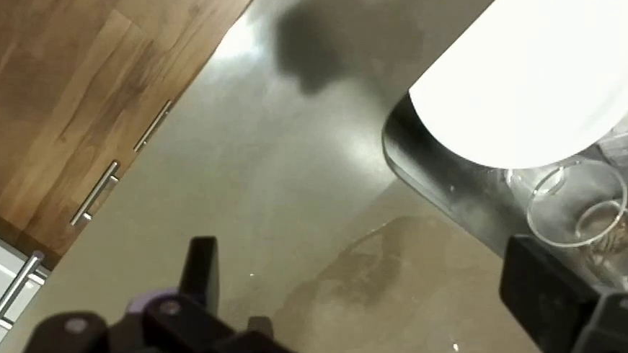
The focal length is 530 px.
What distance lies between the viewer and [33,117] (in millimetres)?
1227

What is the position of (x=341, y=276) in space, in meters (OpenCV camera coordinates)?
(0.017, 0.065, 0.338)

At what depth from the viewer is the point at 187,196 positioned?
1.041 feet

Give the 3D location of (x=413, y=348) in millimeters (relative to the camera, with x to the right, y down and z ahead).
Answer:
(67, 117, 359)

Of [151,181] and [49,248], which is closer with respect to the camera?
[151,181]

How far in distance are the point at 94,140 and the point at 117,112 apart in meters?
0.098

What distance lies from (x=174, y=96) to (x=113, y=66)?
5.91 inches

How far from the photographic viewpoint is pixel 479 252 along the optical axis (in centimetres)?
32.9

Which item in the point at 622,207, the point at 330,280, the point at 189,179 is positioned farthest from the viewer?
the point at 622,207

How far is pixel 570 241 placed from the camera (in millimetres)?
471

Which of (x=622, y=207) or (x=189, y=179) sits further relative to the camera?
(x=622, y=207)

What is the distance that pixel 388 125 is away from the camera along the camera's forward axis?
300mm

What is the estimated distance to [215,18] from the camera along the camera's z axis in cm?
114.1

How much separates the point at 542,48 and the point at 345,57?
188mm

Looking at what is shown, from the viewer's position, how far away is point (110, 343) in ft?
0.346

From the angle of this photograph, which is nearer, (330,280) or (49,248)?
(330,280)

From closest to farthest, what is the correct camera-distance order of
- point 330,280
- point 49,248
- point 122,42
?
point 330,280 → point 122,42 → point 49,248

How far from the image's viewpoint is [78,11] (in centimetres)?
113.4

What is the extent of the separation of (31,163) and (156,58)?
0.433 m

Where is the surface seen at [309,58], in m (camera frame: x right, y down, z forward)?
(-0.003, -0.062, 0.285)

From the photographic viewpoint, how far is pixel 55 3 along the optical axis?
112.7 cm

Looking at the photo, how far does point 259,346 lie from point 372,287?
25.7 cm

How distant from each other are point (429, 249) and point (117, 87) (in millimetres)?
1046
